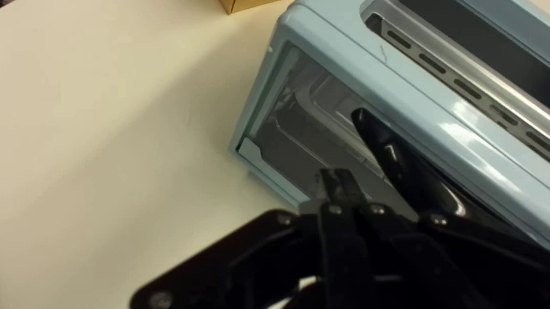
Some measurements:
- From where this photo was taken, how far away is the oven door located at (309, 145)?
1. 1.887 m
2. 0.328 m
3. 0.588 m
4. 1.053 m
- 2.
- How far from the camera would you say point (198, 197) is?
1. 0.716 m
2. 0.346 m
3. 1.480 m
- 2.
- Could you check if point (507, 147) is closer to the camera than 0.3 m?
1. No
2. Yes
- 2.
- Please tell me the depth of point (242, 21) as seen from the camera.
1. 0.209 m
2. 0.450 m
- 2.
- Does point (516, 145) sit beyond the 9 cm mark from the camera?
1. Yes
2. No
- 1.
